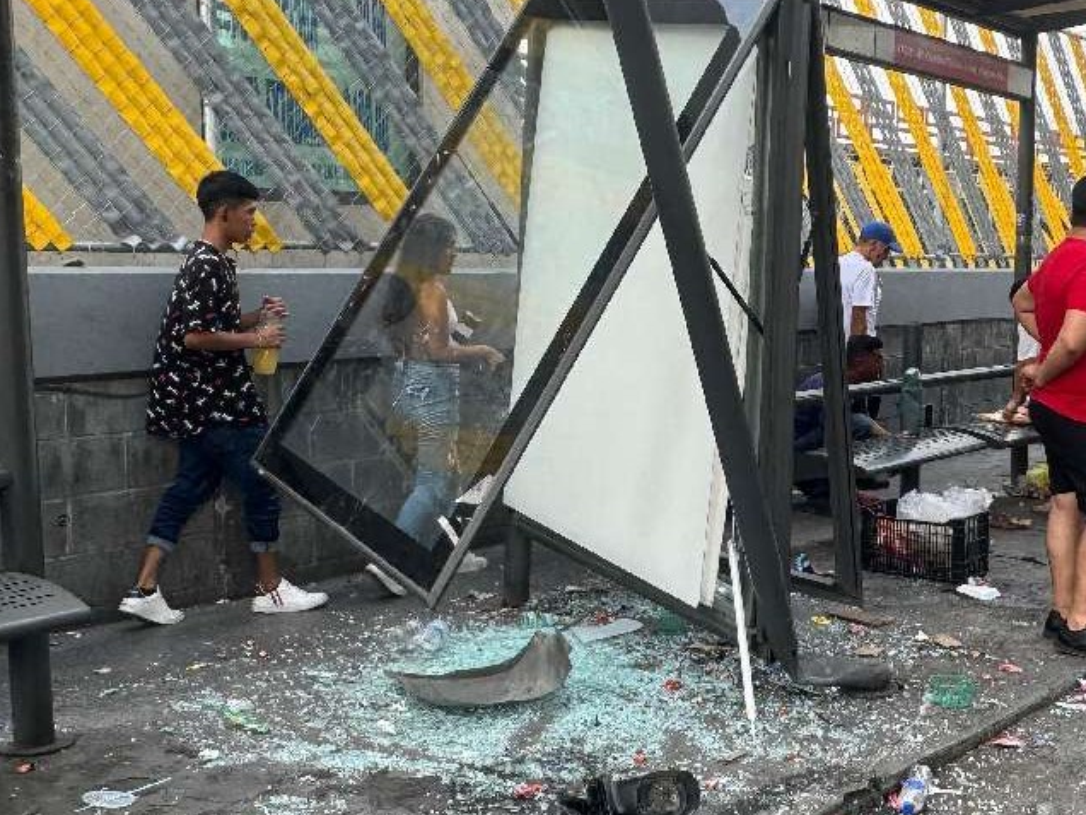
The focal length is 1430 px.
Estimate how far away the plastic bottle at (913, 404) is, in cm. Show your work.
Opposite edges: (909, 368), (914, 431)
Real span ≈ 38.9 cm
Span in pixels = √((914 − 909)² + (431 − 368)²) = 63 px
Distance from the camera = focal length × real span ÷ span in pixels = 1430 × 38.9 ÷ 63 = 883.0 cm
